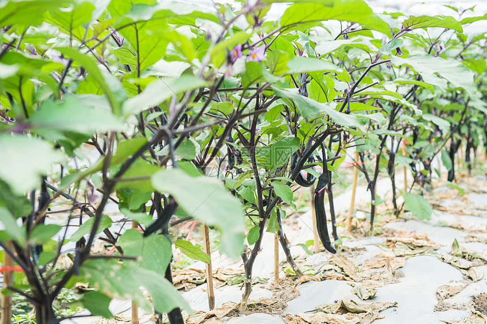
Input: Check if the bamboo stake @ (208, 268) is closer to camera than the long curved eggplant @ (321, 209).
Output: Yes.
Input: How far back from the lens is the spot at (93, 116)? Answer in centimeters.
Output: Around 66.5 cm.
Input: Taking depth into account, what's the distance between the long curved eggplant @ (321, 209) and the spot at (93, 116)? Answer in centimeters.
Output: Around 98.1 cm.
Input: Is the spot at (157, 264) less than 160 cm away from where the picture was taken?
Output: Yes.
